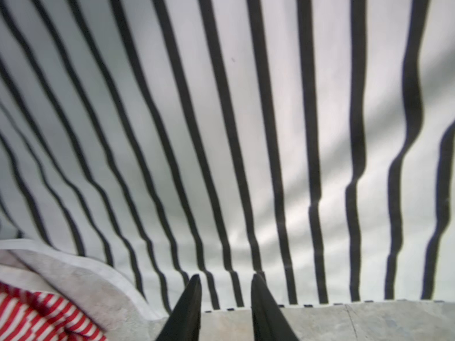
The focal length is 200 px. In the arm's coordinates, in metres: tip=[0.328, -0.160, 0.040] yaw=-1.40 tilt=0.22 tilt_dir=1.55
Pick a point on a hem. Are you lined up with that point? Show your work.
Hem: at (342, 302)
Going straight down, the gripper lands at: (234, 236)
Offset right in the image ≈ 0.074 m
Offset up in the image ≈ -0.043 m
Image right, in the arm's axes = (cos(yaw), sin(yaw)) = (cos(-1.40), sin(-1.40)) = (0.170, -0.985)
Image up, in the arm's axes = (-sin(yaw), cos(yaw)) = (0.985, 0.170)
Move = offset right × image right + offset up × image up = 0.074 × (0.170, -0.985) + (-0.043) × (0.985, 0.170) = (-0.030, -0.080) m
Target = tip + move = (0.328, -0.160) + (-0.030, -0.080) = (0.298, -0.240) m
Distance to move = √((-0.030)² + (-0.080)²) = 0.085 m
Lined up (within 0.02 m)? 0.085 ≥ 0.02, so no
